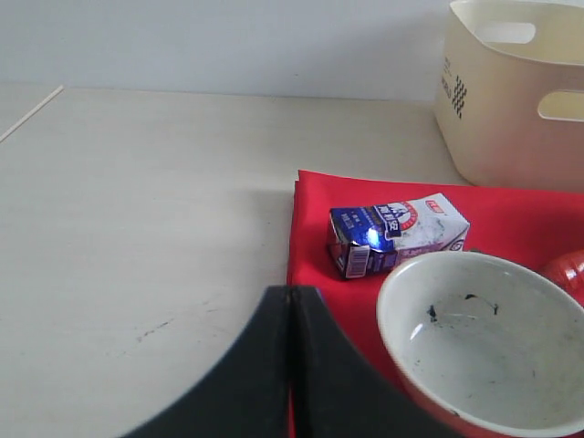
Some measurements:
(1) If this photo were flipped horizontally, which side would the white patterned ceramic bowl located at (484, 347) be on, right or left?
Solution: Left.
(2) Which way, left or right, is the wrong direction to pan the camera to centre the tall cream plastic bin located at (510, 100)?
Solution: Left.
